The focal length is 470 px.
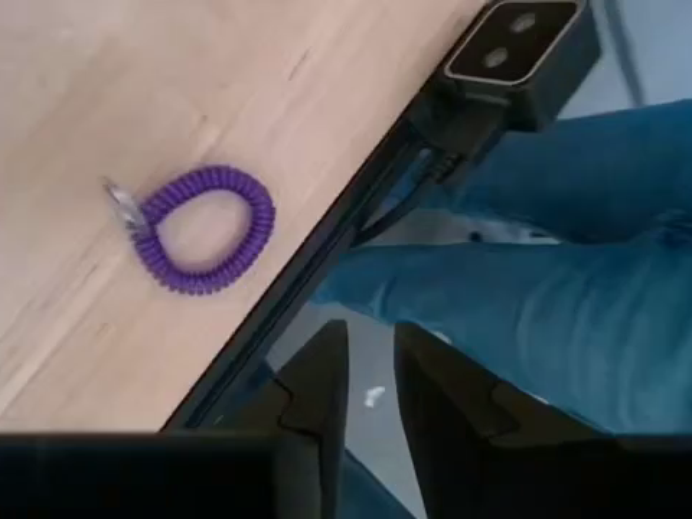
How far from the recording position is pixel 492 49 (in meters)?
0.191

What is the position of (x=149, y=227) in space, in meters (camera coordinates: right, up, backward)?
(-0.070, 0.012, -0.164)

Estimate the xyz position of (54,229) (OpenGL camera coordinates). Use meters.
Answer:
(-0.097, 0.010, -0.151)

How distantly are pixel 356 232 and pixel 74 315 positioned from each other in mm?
119

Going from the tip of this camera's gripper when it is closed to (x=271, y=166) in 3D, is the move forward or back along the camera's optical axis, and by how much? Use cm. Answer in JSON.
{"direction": "forward", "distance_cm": 7.4}

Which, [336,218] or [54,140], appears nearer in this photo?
[54,140]

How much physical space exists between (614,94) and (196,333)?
5.515ft

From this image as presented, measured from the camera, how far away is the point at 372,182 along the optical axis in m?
0.209

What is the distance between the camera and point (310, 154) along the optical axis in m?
0.191

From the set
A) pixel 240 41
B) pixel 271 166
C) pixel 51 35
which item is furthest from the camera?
pixel 271 166

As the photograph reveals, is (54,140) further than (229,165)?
No

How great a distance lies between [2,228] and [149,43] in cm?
7.5

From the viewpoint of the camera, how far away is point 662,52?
60.70 inches

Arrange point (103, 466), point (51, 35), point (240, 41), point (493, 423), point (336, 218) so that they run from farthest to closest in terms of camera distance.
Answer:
point (336, 218) > point (240, 41) > point (51, 35) > point (493, 423) > point (103, 466)

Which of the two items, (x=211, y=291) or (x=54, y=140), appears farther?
(x=211, y=291)

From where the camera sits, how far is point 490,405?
6.6cm

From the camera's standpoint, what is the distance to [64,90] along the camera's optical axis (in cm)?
14.0

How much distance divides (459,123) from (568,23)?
0.171ft

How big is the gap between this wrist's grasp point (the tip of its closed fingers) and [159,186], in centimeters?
10.2

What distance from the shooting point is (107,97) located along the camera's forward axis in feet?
0.482

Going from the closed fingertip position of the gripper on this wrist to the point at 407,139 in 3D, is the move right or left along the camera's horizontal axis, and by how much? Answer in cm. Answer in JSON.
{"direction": "right", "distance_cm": 2.1}

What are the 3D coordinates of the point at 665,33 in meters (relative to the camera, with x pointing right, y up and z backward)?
(1.024, 0.724, -1.522)

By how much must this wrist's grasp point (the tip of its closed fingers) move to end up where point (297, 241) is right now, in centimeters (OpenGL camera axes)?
(-2.7, 2.8, -9.2)

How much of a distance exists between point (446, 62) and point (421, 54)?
0.013 m

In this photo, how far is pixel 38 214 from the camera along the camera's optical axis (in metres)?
0.147

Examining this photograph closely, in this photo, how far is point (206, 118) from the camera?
0.165 meters

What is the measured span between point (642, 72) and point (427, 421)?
183.5 centimetres
